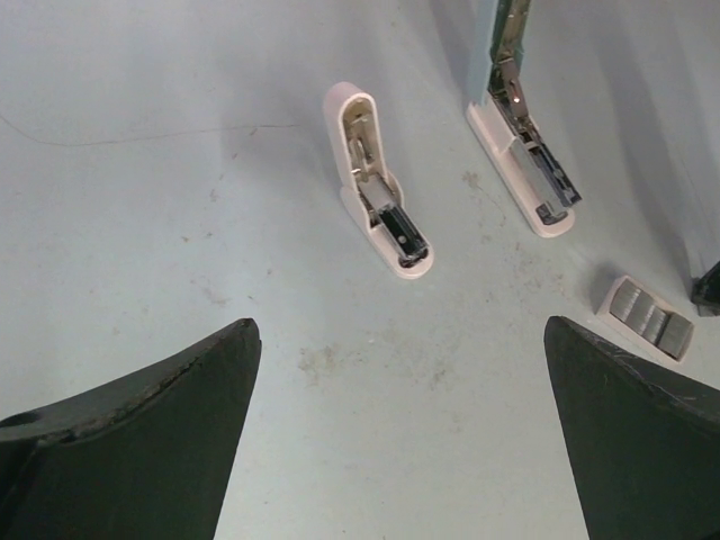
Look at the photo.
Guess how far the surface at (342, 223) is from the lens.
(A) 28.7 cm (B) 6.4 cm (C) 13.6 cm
A
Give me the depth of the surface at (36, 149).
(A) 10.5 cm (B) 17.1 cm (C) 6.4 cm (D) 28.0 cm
D
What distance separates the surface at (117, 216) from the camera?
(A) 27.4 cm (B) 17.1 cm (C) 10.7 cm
A
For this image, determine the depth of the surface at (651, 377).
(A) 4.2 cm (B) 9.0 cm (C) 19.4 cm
B
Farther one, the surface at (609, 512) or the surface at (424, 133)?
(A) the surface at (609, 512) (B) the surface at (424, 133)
B
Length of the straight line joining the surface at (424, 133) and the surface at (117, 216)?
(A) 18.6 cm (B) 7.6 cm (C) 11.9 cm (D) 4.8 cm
A
